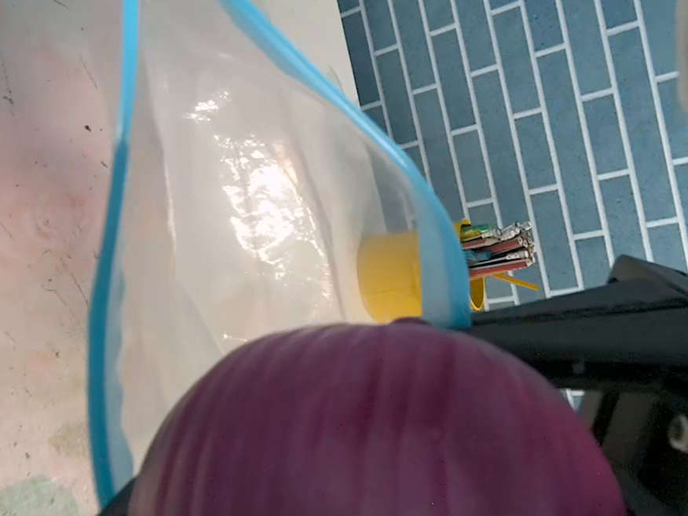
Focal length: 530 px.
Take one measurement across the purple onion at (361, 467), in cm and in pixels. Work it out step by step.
Physical size ≈ 6.5 cm
Opposite edges: (140, 467), (610, 467)
Apparent size = 610 − 140 = 470 px
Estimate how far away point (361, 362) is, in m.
0.072
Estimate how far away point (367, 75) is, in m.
0.742
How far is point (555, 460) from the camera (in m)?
0.068
